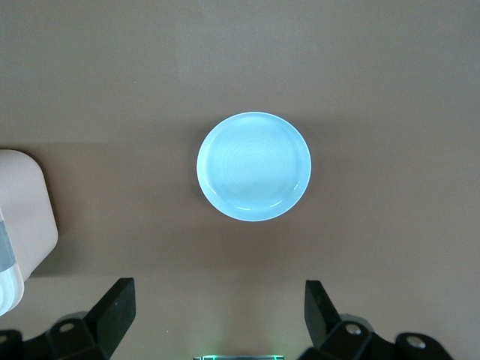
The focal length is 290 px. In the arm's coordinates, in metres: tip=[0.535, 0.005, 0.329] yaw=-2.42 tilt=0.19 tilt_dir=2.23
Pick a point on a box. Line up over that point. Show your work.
Box: at (22, 217)
Going straight down, the gripper lands at: (235, 157)
Gap right in the image ≈ -0.305 m
Gap up in the image ≈ -0.066 m
Image right, in the arm's axes = (cos(yaw), sin(yaw)) = (cos(-2.42), sin(-2.42)) = (-0.751, -0.661)
Image up, in the arm's axes = (-sin(yaw), cos(yaw)) = (0.661, -0.751)
Move = gap right × image right + gap up × image up = -0.305 × (-0.751, -0.661) + (-0.066) × (0.661, -0.751) = (0.185, 0.251) m
Goal = tip + move = (0.535, 0.005) + (0.185, 0.251) = (0.720, 0.256) m
Distance to move = √(0.185² + 0.251²) = 0.312 m
Lined up already (within 0.02 m)? 0.312 ≥ 0.02, so no
